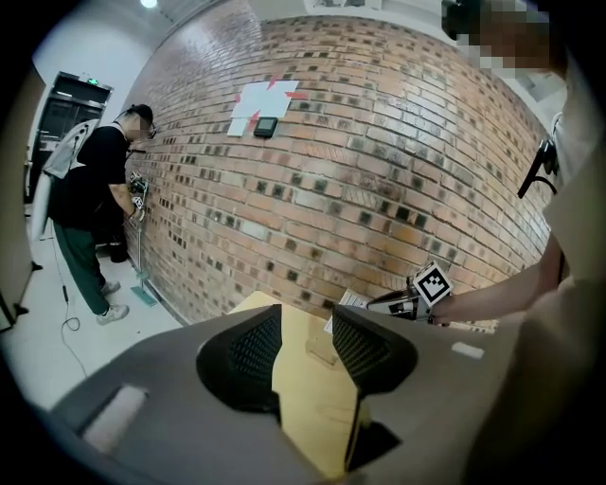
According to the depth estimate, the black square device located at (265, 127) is 47.9 cm from the camera.
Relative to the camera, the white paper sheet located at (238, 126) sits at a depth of 51.5 cm.
